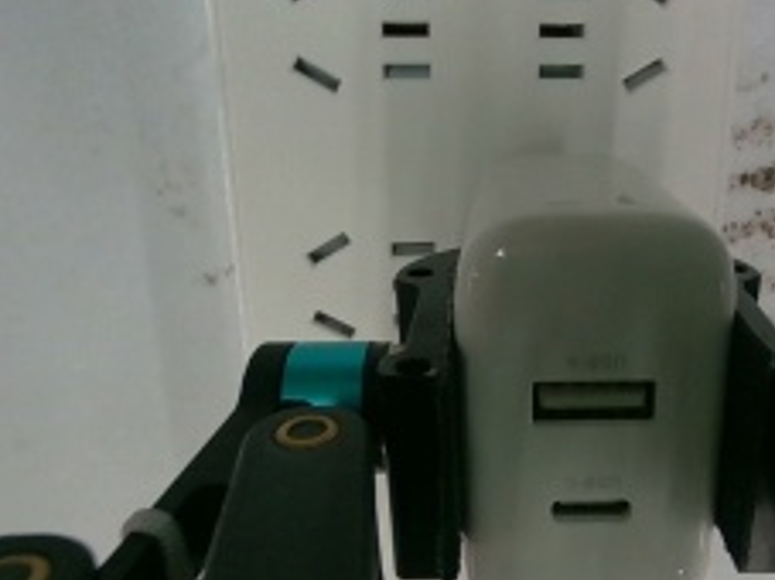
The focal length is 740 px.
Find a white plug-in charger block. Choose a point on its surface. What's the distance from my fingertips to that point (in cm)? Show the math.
Where the fingertips would meet: at (555, 370), depth ≈ 11.2 cm
White plug-in charger block: at (595, 274), depth ≈ 8.4 cm
Ahead = object depth − fingertip depth = 8.4 − 11.2 = -2.8 cm
Right of the fingertips ≈ 0.2 cm
Down from the fingertips ≈ -1.3 cm
Straight-line distance = √(ahead² + right² + down²) = √((-2.8)² + 0.2² + (-1.3)²) = 3.1 cm
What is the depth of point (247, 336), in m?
0.13
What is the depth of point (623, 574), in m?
0.10
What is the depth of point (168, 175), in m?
0.15
